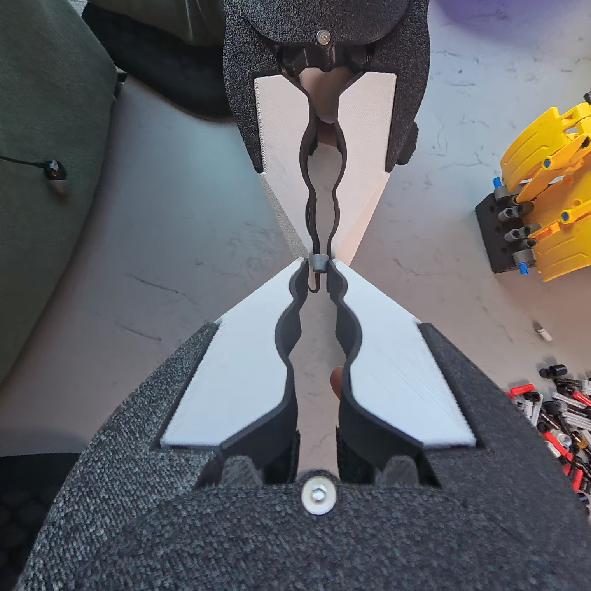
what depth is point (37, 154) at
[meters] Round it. 0.21m
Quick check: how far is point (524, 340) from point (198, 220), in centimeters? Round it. 27cm
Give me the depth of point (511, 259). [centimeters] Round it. 21cm
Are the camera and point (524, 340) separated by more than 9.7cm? yes
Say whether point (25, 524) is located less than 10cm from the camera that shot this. no
